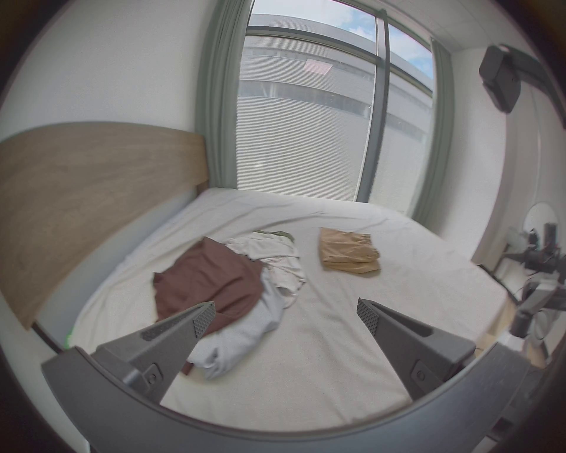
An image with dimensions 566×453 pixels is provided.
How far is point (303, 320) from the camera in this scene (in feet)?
1.129

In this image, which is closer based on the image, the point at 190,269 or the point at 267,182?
the point at 190,269

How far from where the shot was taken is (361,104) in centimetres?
118.6

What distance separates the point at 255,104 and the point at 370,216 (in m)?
1.402

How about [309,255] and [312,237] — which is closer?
[309,255]

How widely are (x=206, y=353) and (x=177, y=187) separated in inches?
35.85

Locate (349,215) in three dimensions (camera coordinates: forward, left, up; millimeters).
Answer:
(1052, -488, 79)

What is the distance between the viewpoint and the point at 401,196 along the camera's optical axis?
1510mm

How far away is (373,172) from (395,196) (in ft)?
1.505

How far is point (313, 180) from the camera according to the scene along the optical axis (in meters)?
1.488

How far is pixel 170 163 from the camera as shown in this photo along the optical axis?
705 millimetres

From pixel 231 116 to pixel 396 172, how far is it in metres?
1.749

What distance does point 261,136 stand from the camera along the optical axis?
1282mm

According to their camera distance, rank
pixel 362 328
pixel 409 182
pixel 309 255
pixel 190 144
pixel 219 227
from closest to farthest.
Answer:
pixel 362 328, pixel 309 255, pixel 219 227, pixel 190 144, pixel 409 182

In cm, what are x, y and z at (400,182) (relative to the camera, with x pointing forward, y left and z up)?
(144.1, -135.5, 50.8)

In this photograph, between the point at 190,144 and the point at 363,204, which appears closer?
the point at 190,144

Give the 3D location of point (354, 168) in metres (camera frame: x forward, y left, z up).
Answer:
(1.481, -0.769, 0.619)

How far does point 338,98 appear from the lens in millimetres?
1153

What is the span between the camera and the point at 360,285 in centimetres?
46.5

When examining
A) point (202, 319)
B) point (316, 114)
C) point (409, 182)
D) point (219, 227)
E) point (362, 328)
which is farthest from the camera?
point (409, 182)

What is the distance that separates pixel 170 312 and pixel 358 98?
2001 millimetres

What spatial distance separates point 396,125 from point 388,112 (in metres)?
0.154

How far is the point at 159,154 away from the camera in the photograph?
601 millimetres
